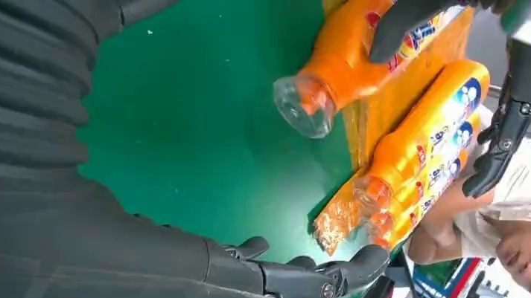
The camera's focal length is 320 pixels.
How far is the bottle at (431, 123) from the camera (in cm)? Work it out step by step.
Physical size ≈ 26.5 cm
Edges: (360, 204), (483, 66)
Apparent size = √((483 − 360)² + (204 − 66)²) = 185 px
Depth = focal length × physical size / apparent size = 320 × 26.5 / 185 = 45.8 cm
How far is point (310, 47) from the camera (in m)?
0.294
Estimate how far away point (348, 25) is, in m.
0.264
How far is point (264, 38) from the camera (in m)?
0.255
